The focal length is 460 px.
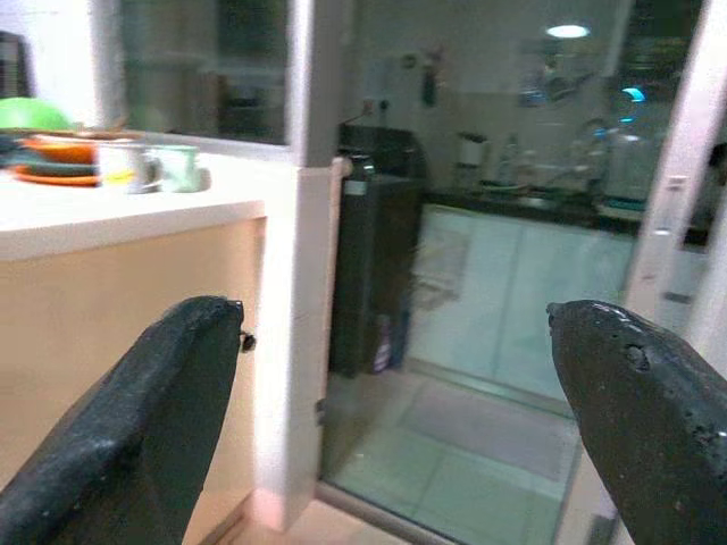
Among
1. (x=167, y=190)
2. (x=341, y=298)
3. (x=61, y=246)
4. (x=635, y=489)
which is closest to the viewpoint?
(x=635, y=489)

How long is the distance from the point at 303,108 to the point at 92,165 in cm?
38.6

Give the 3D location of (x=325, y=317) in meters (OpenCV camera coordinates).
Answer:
(-0.083, 0.109, 1.024)

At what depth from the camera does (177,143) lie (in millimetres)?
940

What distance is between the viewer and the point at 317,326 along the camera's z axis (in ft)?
3.306

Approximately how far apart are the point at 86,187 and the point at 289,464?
0.700 metres

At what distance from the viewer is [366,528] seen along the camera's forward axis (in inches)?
42.70

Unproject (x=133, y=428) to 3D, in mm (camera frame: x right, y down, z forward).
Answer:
(-29, 21, 58)

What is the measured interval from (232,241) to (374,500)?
0.753 m

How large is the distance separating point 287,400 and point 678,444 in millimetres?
963

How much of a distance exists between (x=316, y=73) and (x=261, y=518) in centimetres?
98.8

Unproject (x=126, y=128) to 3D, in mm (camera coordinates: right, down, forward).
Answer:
(-553, -328, 1066)

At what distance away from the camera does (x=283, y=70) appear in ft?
3.008

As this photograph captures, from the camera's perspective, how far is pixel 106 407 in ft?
0.200

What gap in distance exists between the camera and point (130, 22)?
1.010 metres

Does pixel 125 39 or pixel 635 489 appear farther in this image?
pixel 125 39

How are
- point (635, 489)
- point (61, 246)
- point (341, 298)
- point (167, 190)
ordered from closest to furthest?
point (635, 489), point (61, 246), point (167, 190), point (341, 298)

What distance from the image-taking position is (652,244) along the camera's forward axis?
76.1 cm

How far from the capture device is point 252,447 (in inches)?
40.67

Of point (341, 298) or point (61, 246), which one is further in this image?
point (341, 298)

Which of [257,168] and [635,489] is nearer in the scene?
[635,489]

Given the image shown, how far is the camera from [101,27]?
3.269 feet

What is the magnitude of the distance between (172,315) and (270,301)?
0.873 metres
